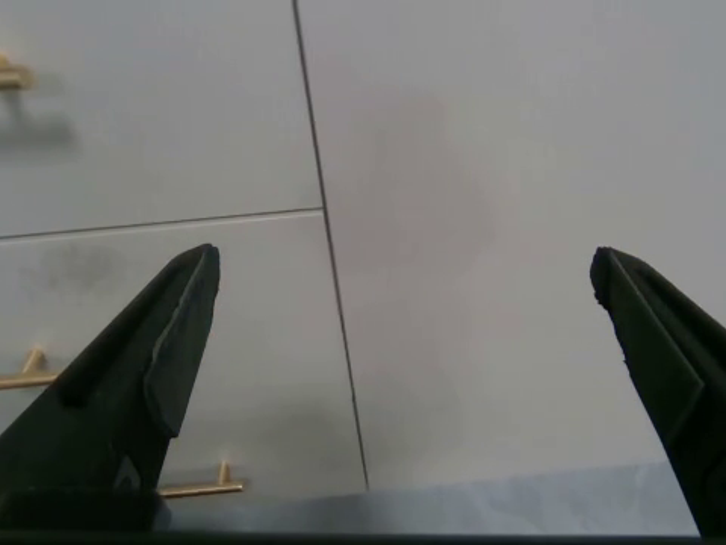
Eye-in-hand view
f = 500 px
- How far from the camera would you say pixel <536, 414> is, in centimetres?
- 56.4cm.
- Find the depth of pixel <655, 164>. (Unit: centimetres)
- 33.9cm.
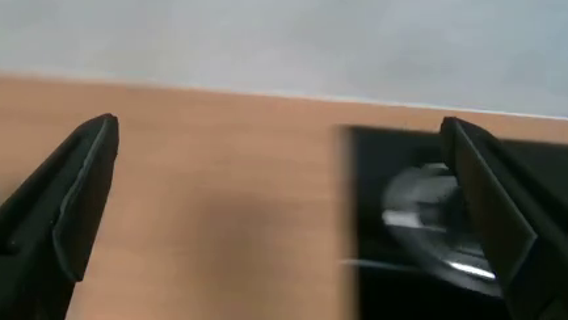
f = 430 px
- How far from the camera would you say pixel <423, 138> is, in centimetres?
- 77.1cm.
- Find the depth of pixel <354, 276>. (Unit: centimetres)
- 57.7cm.
